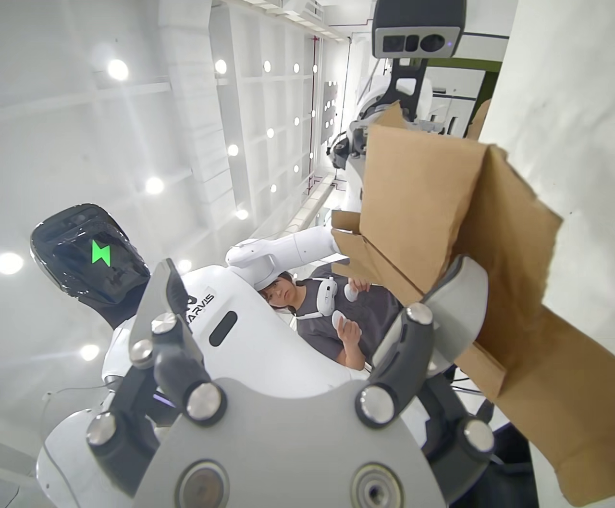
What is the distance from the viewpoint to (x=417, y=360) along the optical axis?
0.069m

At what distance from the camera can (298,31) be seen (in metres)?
6.069

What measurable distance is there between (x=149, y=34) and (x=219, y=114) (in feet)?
5.524

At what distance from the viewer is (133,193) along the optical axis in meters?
3.990

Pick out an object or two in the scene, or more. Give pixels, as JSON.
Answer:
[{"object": "carton", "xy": [423, 216]}]

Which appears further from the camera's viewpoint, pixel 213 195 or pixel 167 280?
pixel 213 195

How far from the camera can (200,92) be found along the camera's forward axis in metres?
4.347

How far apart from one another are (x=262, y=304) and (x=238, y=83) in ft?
19.087

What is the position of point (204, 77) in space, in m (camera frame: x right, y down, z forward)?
(-1.870, -3.313, 4.347)

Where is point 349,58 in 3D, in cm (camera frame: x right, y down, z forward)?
(142.9, -535.4, 626.7)

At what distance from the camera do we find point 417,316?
7.9 centimetres

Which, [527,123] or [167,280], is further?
[527,123]

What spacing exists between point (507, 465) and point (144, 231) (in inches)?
204.68

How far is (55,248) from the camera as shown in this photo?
407mm

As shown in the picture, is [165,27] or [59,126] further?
[165,27]

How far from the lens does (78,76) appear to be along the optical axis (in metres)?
2.885

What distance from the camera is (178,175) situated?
4.580m

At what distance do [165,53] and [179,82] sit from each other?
1.700ft
